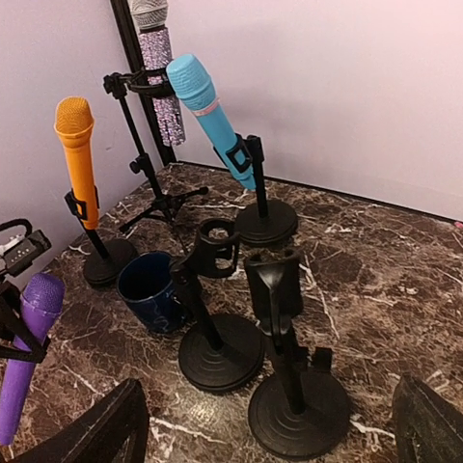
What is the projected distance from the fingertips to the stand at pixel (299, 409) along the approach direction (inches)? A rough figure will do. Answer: Approximately 5 in.
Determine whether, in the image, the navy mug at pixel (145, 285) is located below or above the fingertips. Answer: Above.
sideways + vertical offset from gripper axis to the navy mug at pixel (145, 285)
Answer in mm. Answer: Left 182 mm, down 176 mm.
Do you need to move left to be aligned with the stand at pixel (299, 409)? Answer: No.
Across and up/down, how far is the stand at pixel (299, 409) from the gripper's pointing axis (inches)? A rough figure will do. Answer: Right 1 in, down 8 in.
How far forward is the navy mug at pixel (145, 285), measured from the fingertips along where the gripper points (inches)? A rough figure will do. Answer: Approximately 12 in.
